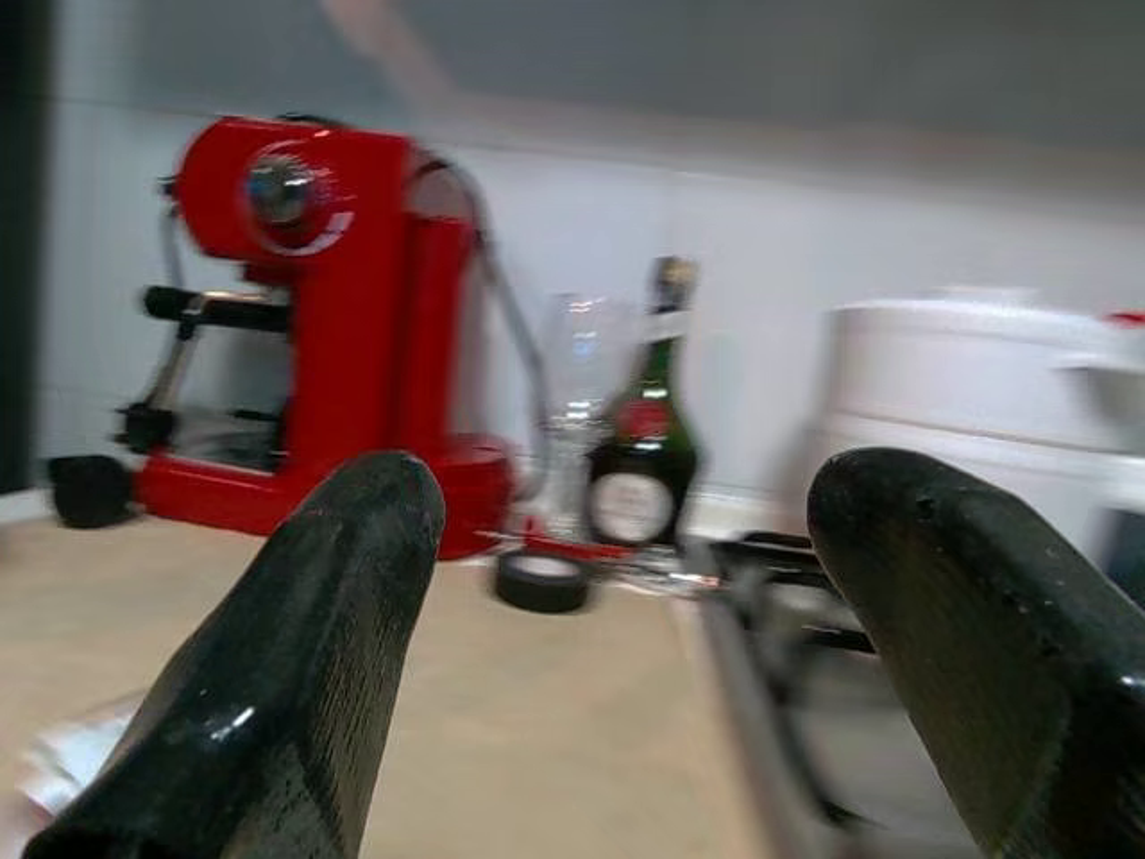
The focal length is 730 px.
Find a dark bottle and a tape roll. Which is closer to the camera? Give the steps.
Dark bottle: pixel (643, 450), depth ≈ 57.7 cm
Tape roll: pixel (542, 580), depth ≈ 44.3 cm
Compare the depths: 44.3 < 57.7
Closer to the camera: tape roll
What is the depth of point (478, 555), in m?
0.531
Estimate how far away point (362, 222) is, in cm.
48.1
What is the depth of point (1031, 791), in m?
0.063
